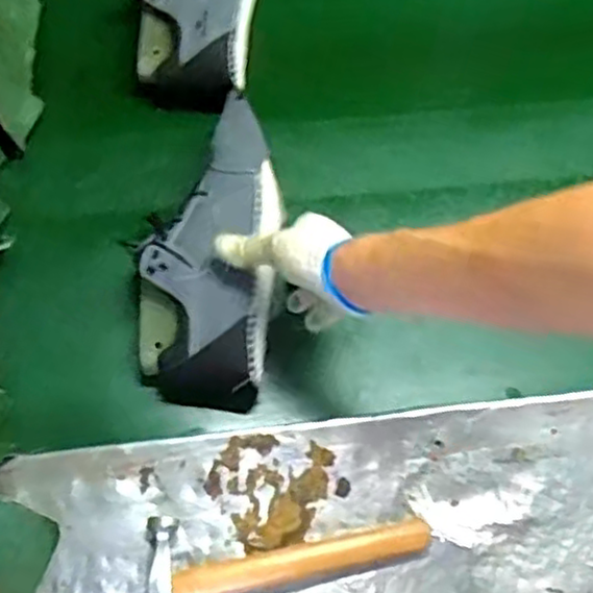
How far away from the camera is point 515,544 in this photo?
2.158ft

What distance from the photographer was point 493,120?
0.906 metres

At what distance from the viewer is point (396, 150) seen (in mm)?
880

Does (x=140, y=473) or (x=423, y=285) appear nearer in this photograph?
(x=423, y=285)

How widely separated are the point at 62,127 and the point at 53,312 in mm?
221

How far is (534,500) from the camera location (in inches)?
26.53

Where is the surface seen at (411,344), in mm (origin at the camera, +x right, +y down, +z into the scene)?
(116, 49, 766)

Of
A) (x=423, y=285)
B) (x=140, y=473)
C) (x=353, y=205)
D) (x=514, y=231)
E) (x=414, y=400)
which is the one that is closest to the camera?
(x=514, y=231)

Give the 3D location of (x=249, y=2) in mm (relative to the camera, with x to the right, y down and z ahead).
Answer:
(-53, -327, 844)

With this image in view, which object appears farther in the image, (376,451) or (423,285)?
(376,451)

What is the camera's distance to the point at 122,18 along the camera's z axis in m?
0.938

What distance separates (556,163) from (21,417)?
0.645 meters

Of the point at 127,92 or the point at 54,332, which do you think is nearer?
the point at 54,332

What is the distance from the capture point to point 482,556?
651 millimetres

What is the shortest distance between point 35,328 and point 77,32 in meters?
0.382

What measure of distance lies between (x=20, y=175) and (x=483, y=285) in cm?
53.1

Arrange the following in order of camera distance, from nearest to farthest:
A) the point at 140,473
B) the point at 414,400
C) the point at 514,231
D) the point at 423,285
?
the point at 514,231
the point at 423,285
the point at 140,473
the point at 414,400

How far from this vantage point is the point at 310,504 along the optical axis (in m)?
0.652

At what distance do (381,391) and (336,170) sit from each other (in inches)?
10.32

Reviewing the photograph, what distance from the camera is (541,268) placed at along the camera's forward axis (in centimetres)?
46.3

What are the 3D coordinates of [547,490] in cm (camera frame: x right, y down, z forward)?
(22.6, 17.5, 67.8)

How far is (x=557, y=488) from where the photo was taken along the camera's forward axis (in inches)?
26.77

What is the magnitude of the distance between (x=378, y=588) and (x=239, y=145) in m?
0.427
